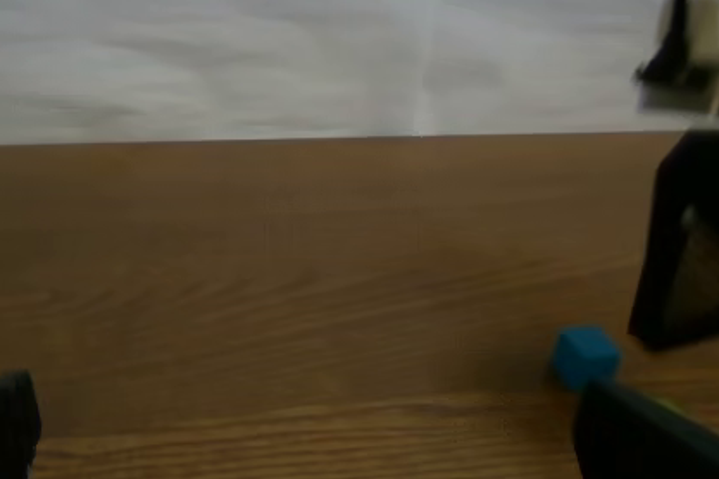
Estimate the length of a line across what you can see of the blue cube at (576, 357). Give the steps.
True span ≈ 3.6 cm
Edge pixels: (553, 367), (611, 343)
Span in pixels = √((611 − 553)² + (367 − 343)²) = 63 px
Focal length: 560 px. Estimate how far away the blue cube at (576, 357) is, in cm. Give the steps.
Depth = focal length × true span ÷ span in pixels = 560 × 3.6 ÷ 63 = 32.0 cm
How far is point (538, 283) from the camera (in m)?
0.43
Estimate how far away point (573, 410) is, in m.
0.32
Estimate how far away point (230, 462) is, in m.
0.28
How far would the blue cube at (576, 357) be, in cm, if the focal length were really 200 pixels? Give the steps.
Depth = focal length × true span ÷ span in pixels = 200 × 3.6 ÷ 63 = 11.4 cm
